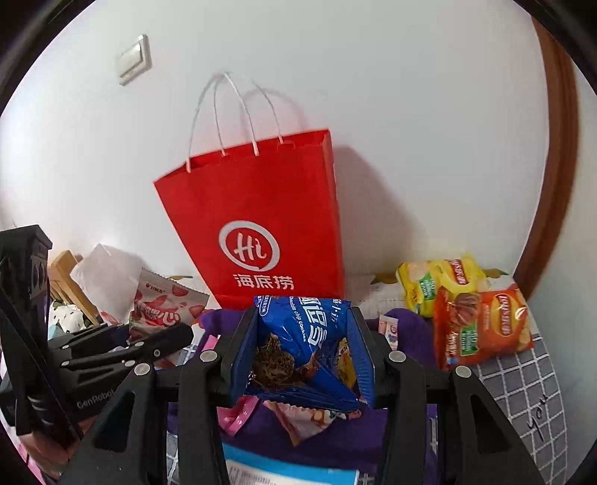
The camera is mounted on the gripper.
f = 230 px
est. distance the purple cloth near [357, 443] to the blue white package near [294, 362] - 21.8 cm
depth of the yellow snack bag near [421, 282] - 32.5 cm
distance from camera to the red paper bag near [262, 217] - 25.9 cm
